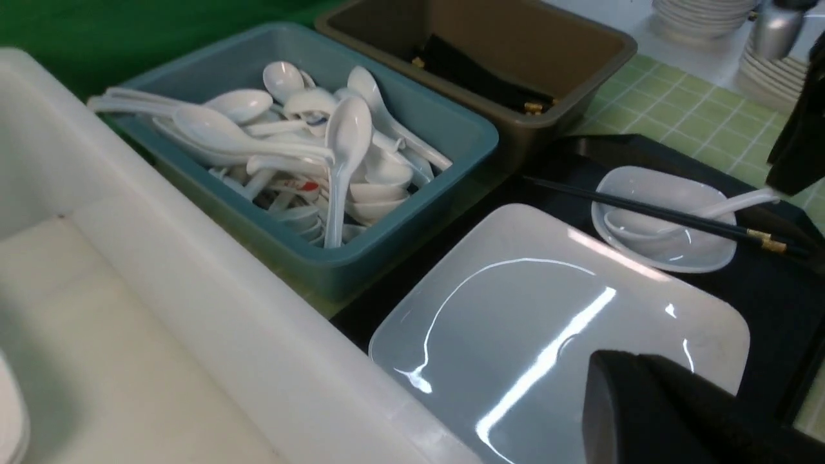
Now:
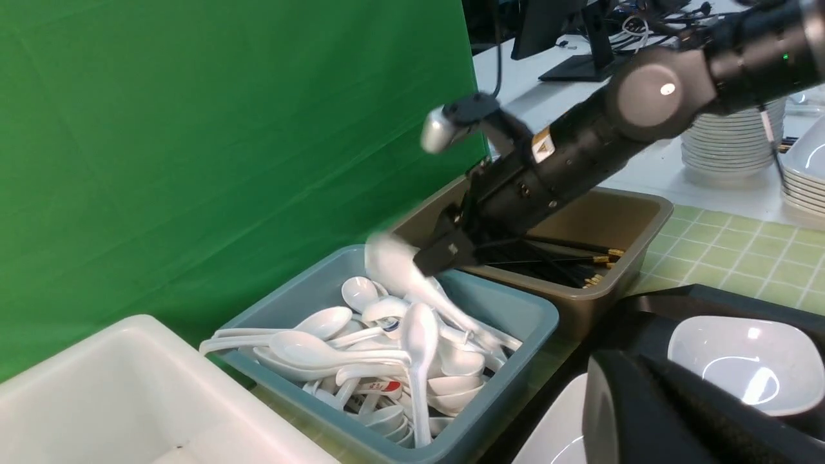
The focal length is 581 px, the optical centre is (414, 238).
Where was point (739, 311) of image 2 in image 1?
[673, 167]
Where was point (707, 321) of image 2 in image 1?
[639, 173]
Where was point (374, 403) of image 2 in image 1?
[287, 201]
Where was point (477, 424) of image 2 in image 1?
[395, 236]
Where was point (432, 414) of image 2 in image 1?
[346, 220]
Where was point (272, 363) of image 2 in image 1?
[176, 139]
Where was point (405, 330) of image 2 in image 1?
[334, 126]
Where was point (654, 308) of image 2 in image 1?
[590, 152]
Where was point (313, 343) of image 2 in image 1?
[225, 126]
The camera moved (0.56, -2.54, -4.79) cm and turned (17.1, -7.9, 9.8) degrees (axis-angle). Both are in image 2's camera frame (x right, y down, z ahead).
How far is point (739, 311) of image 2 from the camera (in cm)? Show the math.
In image 1: (673, 167)
Lens distortion: small
Corrected for the turn = (673, 167) rotated by (-17.1, 7.9, -9.8) degrees = (773, 289)
Parallax in x = 773 - 739 = 34 px
Pixels from centre = 773 - 414 = 359 px
Depth = (focal length * move right - pixels from centre * move ahead) / parallax = (581 * 0.56 - 359 * (-4.79)) / 34 = (325.36 - (-1719.61)) / 34 = 2044.97 / 34 = 60.1 cm
